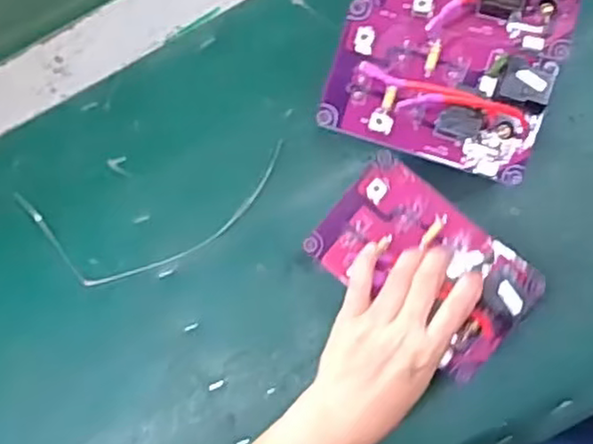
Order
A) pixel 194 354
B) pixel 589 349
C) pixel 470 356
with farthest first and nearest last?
pixel 194 354 > pixel 589 349 > pixel 470 356

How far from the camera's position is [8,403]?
1.787 ft

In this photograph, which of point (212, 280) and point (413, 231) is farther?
point (212, 280)

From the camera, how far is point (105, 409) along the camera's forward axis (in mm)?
531

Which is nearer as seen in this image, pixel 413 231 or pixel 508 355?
pixel 413 231

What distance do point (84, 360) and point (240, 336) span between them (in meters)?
0.12

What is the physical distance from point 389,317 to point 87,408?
10.29 inches

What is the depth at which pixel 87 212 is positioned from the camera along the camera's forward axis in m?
0.55

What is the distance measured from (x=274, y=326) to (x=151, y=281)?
0.10 metres

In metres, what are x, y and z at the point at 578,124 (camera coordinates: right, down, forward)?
(0.205, -0.072, 0.479)

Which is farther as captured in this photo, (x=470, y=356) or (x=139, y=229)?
(x=139, y=229)

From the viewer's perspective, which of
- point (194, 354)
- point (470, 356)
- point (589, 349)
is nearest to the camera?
point (470, 356)

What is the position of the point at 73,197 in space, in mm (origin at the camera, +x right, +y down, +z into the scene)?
(-159, -16, 552)

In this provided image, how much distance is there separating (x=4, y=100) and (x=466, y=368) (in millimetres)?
390

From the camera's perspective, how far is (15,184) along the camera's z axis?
1.823 feet

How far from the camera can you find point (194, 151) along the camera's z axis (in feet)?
1.78

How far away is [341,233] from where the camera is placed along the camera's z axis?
44.9 centimetres

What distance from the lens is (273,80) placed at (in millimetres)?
533

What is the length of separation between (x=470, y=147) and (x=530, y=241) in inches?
3.90

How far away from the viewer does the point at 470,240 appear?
17.04 inches

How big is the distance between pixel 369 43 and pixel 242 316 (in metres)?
0.22

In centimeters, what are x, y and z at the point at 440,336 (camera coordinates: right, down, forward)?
(8.4, 6.6, 38.6)

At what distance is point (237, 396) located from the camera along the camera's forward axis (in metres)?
0.51
